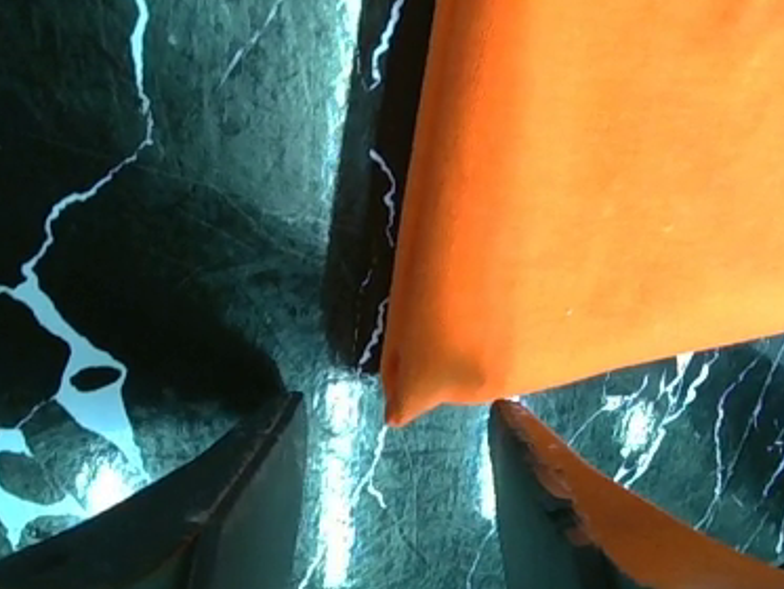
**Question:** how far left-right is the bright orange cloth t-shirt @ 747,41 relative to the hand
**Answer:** 6.3 centimetres right.

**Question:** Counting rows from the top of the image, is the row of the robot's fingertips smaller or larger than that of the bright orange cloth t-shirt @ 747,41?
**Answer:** Larger.

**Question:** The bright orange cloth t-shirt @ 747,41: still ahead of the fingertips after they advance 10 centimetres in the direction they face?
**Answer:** No.

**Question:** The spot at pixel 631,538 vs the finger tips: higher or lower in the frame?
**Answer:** Lower.

